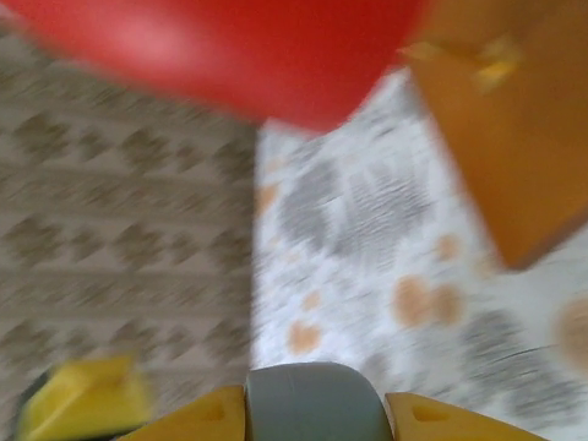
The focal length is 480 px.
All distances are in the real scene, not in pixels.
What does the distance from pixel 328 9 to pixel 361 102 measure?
24 mm

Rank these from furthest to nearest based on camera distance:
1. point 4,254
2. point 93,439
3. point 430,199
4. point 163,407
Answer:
point 163,407 → point 4,254 → point 430,199 → point 93,439

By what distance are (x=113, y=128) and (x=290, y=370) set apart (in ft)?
2.284

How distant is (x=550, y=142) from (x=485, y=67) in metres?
0.068

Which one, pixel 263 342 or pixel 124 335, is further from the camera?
pixel 124 335

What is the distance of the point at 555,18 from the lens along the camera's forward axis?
9.40 inches

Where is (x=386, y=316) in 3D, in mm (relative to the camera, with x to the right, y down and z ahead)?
(76, 78, 386)

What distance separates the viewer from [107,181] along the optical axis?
702 mm

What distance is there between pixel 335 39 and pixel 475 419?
7.3 centimetres

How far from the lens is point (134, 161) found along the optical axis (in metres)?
0.720

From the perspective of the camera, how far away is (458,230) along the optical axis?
0.317 m

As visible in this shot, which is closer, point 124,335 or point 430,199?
point 430,199

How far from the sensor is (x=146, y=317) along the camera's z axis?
0.702m

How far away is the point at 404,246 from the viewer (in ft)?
1.213

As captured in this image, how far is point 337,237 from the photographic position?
472mm

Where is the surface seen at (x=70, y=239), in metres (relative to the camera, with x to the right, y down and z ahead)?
(-0.310, 0.026, 0.675)

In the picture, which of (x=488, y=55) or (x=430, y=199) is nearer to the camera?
(x=488, y=55)

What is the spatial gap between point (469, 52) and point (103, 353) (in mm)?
616

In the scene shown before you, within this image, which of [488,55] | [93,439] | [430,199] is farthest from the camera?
[430,199]

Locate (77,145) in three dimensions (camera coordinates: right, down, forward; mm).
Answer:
(-306, -107, 692)

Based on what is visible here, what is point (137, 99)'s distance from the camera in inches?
28.81

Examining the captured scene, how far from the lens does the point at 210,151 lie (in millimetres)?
766

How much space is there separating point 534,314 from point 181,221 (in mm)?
571
